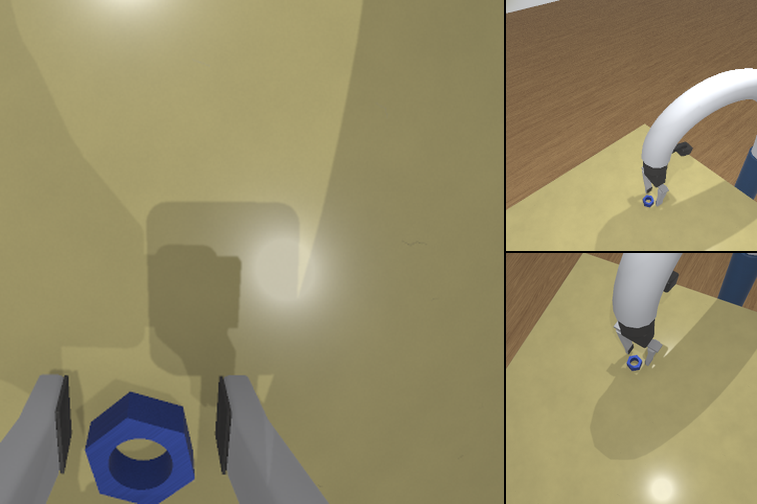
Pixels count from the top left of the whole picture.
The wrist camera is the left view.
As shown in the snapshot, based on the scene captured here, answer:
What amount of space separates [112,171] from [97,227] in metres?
0.018

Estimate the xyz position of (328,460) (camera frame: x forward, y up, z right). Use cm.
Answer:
(20.5, -7.5, 3.0)

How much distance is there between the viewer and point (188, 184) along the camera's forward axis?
0.171 meters

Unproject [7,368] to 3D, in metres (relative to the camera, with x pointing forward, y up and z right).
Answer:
(0.179, -0.039, -0.080)

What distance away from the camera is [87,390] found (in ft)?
0.606

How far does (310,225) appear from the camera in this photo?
0.180 meters

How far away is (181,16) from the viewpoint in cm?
15.8

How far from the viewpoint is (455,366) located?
0.202 m

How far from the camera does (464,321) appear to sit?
19.8 cm

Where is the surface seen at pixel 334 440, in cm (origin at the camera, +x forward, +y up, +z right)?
(20.3, -6.7, 3.1)

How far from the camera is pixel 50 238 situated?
16.9 centimetres

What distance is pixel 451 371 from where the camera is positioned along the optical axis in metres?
0.203

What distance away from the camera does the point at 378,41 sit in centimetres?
16.8
